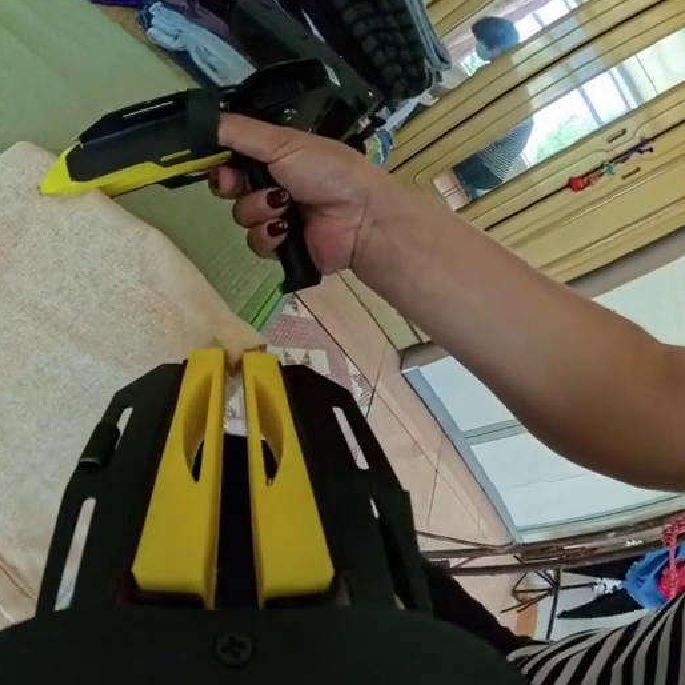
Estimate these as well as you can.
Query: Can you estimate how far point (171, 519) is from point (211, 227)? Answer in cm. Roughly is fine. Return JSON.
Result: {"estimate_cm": 41}
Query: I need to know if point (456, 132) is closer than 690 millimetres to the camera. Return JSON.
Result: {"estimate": false}
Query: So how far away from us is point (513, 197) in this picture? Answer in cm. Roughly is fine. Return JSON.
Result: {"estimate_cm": 157}
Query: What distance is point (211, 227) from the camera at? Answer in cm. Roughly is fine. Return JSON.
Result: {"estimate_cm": 42}
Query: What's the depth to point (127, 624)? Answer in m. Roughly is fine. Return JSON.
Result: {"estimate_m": 0.04}
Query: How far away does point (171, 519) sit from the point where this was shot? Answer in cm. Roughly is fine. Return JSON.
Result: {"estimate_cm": 6}
